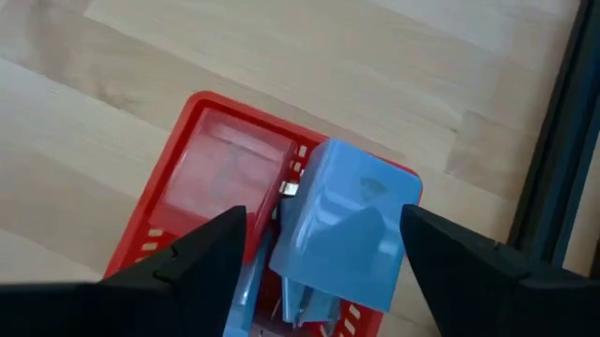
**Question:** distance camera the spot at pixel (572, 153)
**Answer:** 183 millimeters

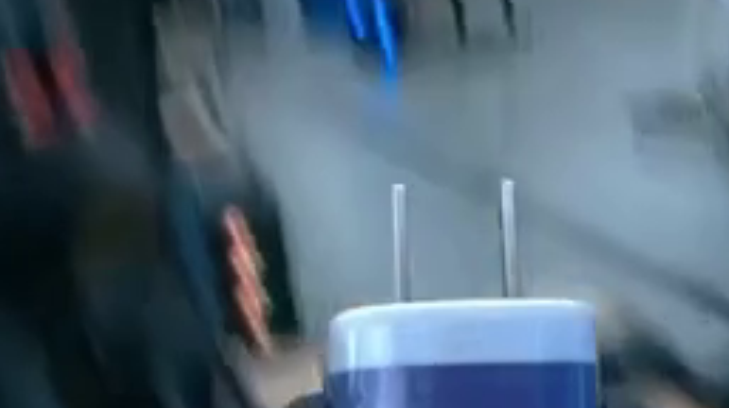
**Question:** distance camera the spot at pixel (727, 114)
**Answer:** 3680 millimeters

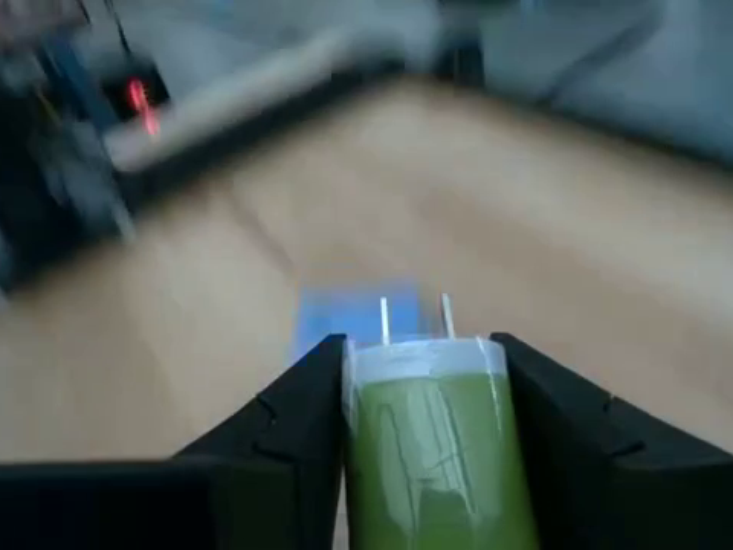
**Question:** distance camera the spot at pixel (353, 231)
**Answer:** 360 millimeters

